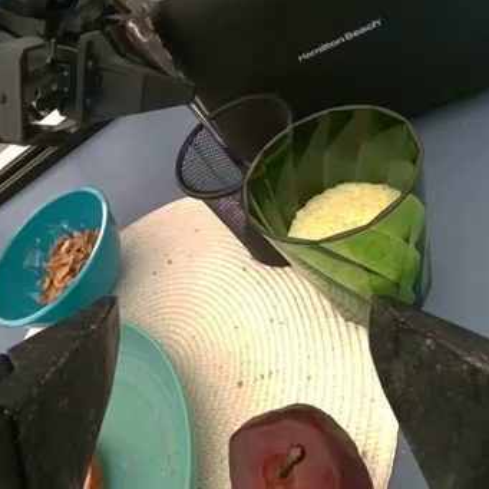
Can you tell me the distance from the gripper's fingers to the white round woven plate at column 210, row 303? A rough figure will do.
The fingertips are 27 cm from the white round woven plate at column 210, row 303.
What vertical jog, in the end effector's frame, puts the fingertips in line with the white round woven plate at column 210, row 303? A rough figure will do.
The gripper's vertical error to the white round woven plate at column 210, row 303, expressed in its own frame, is 13 cm down.
